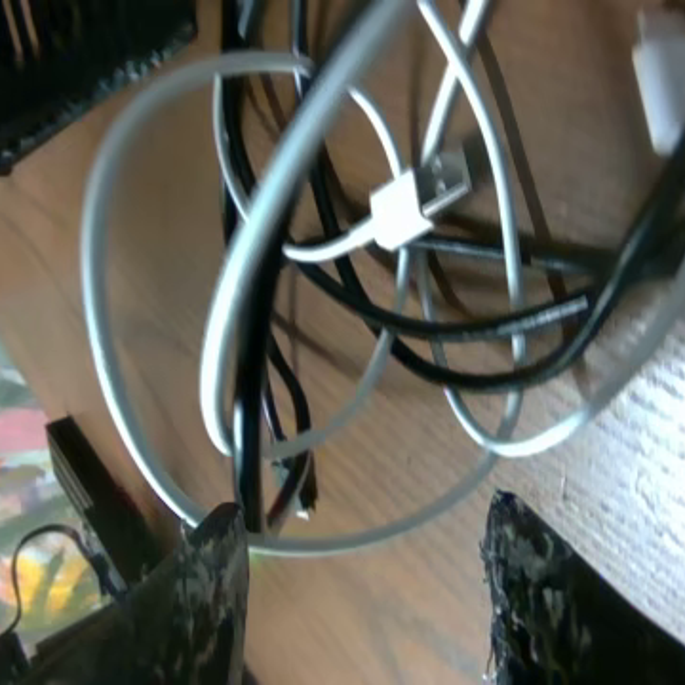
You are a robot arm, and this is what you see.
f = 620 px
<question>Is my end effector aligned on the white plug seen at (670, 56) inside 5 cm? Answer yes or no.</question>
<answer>No.</answer>
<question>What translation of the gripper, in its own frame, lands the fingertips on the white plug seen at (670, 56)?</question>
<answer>Right: 5.0 cm, up: 7.2 cm and forward: 3.4 cm.</answer>
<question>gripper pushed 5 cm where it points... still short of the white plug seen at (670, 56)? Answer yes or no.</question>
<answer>No.</answer>
